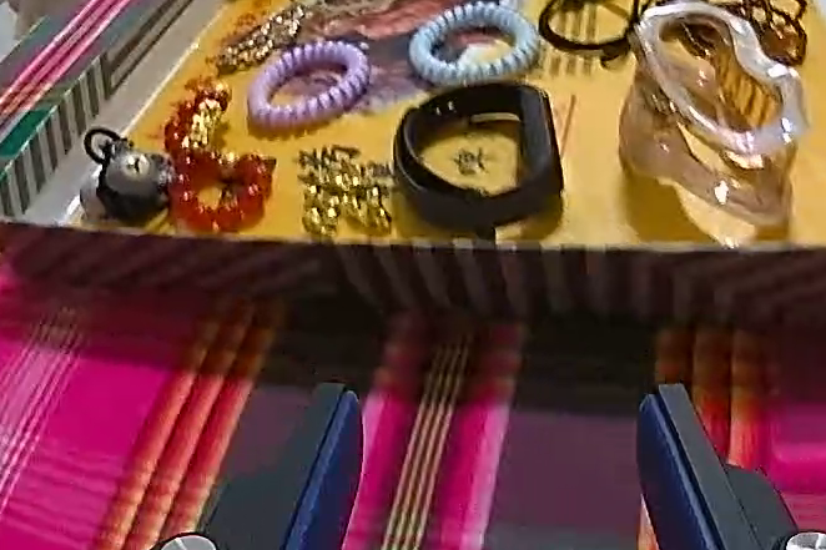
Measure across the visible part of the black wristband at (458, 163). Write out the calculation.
Actual size ≈ 5.2 cm
Endpoints: (396, 174), (557, 147)
Size in the image = √((557 - 396)² + (174 - 147)²) = 163 px
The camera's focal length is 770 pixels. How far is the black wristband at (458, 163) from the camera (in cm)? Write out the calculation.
Distance = focal length × actual size / size in the image = 770 × 5.2 / 163 = 24.6 cm
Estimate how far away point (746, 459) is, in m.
0.175
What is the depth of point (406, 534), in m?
0.175
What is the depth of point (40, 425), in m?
0.209
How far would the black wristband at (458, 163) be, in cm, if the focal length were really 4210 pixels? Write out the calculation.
Distance = focal length × actual size / size in the image = 4210 × 5.2 / 163 = 134.3 cm
